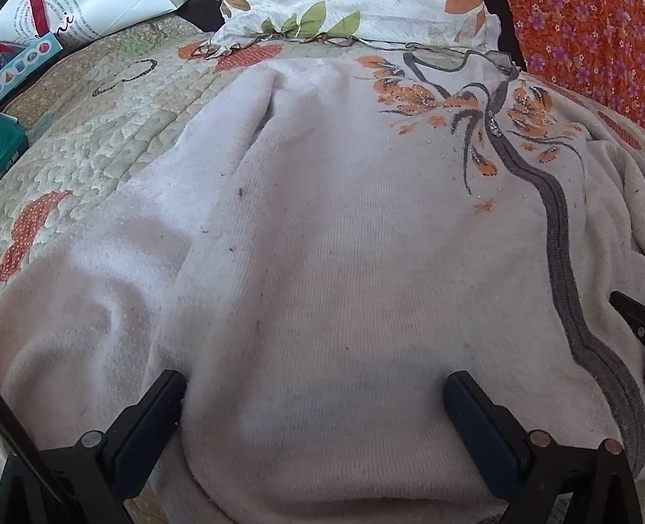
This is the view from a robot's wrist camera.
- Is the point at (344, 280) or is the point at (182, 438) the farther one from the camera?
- the point at (344, 280)
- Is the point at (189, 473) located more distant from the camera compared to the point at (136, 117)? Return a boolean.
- false
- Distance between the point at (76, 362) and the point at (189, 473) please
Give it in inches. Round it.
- approximately 3 inches
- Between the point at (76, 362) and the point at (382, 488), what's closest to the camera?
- the point at (382, 488)
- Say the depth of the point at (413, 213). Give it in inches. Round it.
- approximately 6 inches
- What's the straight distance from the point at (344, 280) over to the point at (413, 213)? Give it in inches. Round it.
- approximately 2 inches
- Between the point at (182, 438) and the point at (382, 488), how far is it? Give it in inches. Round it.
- approximately 3 inches
